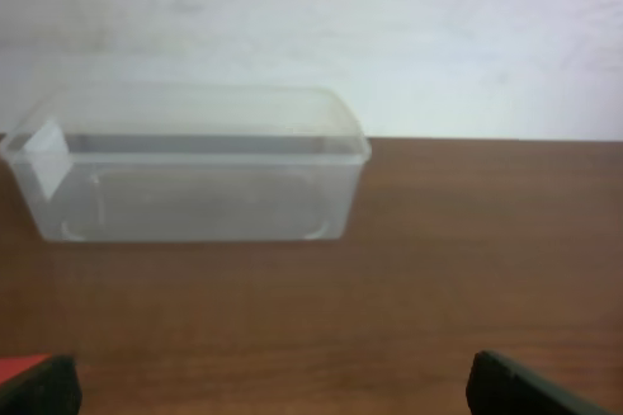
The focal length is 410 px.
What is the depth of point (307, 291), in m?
0.361
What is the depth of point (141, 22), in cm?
52.0
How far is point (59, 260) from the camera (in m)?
0.374
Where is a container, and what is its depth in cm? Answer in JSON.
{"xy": [150, 163], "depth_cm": 33.6}
